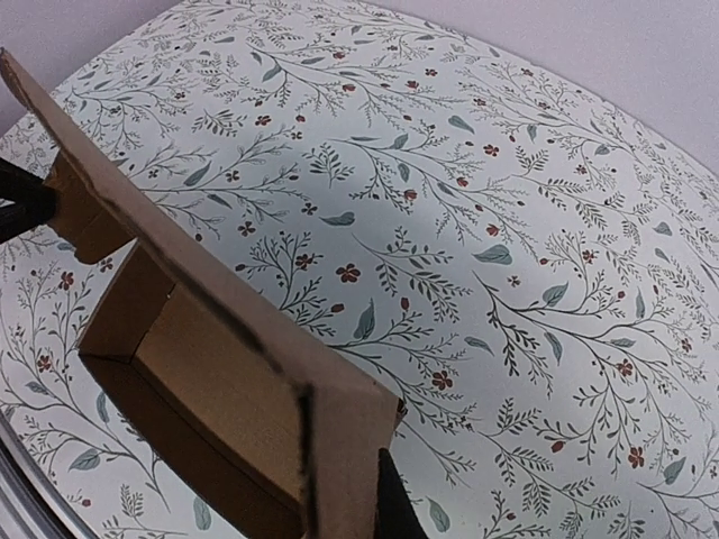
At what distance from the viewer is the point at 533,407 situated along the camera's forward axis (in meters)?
0.245

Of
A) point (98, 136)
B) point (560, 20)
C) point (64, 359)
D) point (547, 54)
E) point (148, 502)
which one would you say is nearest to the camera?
point (148, 502)

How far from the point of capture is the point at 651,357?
0.860 ft

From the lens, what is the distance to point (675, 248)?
31.9 cm

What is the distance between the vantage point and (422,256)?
0.983ft

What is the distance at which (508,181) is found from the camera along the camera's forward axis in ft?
1.126

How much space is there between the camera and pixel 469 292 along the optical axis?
0.286 metres

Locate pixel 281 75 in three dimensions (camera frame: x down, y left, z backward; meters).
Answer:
(-0.227, 0.094, -0.410)

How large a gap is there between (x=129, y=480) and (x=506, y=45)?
658 mm

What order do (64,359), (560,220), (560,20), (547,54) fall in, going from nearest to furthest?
(64,359)
(560,220)
(560,20)
(547,54)

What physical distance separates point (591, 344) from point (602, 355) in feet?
0.046

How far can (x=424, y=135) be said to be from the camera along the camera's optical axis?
0.366 m

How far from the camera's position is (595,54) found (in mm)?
399

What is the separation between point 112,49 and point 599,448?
0.799 meters

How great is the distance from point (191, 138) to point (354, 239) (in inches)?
8.26

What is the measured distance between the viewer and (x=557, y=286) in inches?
11.48

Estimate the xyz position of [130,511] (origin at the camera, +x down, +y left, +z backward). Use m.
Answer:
(0.170, 0.160, -0.195)

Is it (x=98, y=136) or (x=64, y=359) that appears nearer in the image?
(x=64, y=359)

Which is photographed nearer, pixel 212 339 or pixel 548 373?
pixel 212 339

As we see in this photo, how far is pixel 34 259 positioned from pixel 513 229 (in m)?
0.458

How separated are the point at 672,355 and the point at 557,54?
41.6 centimetres

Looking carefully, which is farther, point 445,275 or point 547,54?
point 547,54

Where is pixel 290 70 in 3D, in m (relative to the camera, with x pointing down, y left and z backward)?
(-0.237, 0.085, -0.416)
